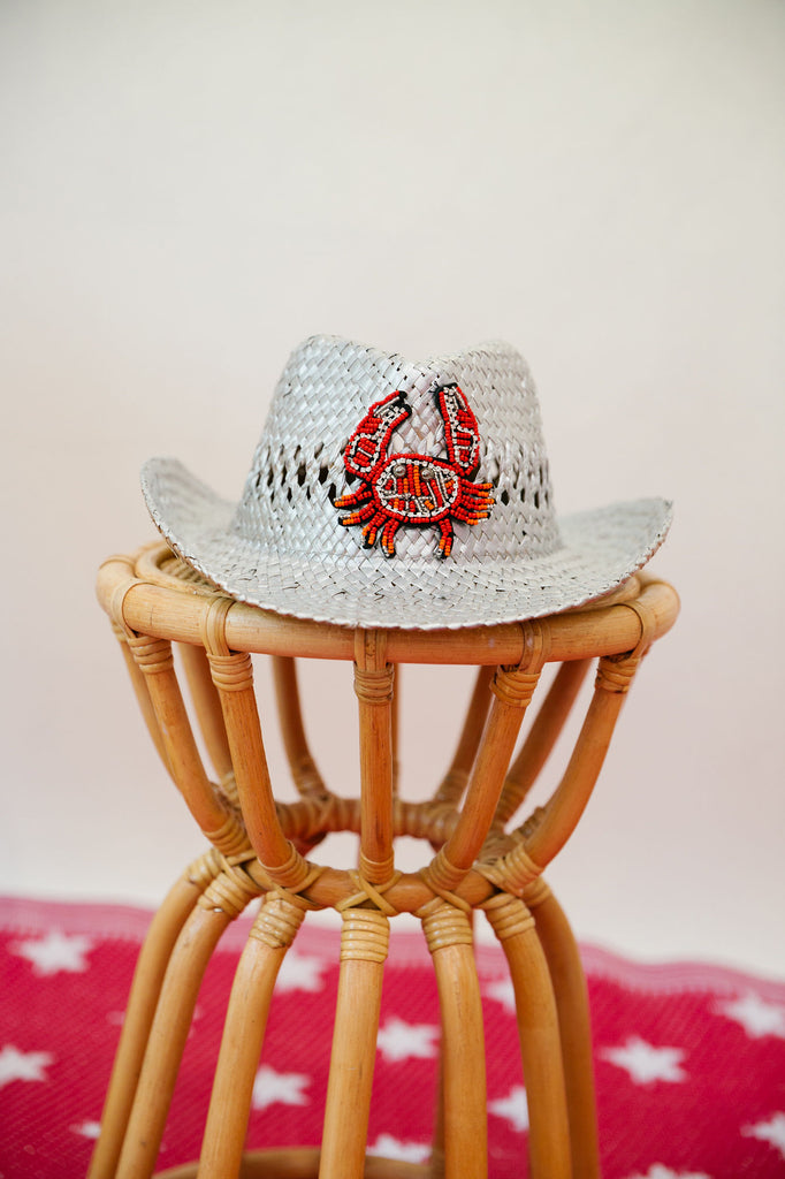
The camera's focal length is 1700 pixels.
the silver straw hat at pixel x=401, y=496 z-depth - 96.5 cm.
the spot at pixel x=257, y=631 z-depth - 92.0 cm.
the hat crown z-depth - 98.9 cm.
the spot at pixel x=449, y=425 z-depth - 96.9 cm.
the spot at pixel x=633, y=629 z-depth - 96.3 cm.
the spot at pixel x=317, y=459 z-depth - 98.7 cm.
dist the hat crown at pixel x=338, y=413 to the silver straw hat at pixel x=401, y=496 - 6.6 cm.
